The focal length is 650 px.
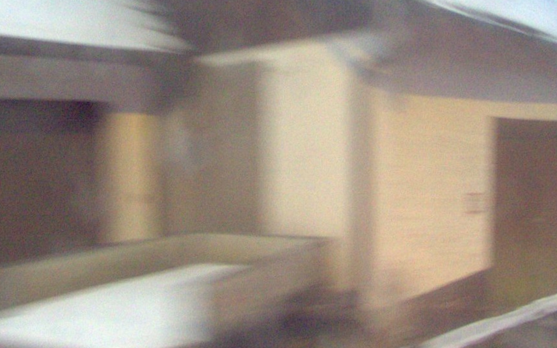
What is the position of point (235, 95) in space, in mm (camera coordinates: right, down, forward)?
(-454, -778, 6666)

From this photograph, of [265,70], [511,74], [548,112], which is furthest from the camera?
[548,112]

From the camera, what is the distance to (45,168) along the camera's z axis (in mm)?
6491

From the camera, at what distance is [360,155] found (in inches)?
229

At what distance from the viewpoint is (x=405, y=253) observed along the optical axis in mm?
5944

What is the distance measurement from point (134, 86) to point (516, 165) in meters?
4.63

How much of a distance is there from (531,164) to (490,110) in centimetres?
152

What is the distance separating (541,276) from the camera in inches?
351

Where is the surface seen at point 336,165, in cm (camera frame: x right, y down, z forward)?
(51, -7, 598)

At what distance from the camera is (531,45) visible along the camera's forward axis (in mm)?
8207

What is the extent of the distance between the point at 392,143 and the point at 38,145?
3508 mm

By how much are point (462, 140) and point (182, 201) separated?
3022 mm

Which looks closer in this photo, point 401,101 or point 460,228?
point 401,101

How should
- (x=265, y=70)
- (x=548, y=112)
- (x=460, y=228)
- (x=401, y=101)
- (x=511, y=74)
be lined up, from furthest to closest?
(x=548, y=112) > (x=511, y=74) > (x=460, y=228) > (x=265, y=70) > (x=401, y=101)

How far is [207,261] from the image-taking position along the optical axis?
20.9ft

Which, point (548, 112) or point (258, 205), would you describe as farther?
point (548, 112)

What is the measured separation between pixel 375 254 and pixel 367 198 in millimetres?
479

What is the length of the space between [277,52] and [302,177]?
1.20 meters

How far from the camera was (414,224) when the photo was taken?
20.0ft

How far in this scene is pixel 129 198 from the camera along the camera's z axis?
7121 mm

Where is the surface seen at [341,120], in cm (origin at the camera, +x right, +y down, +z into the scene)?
(55, -47, 592)

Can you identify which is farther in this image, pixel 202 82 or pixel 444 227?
pixel 202 82

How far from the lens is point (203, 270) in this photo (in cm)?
597
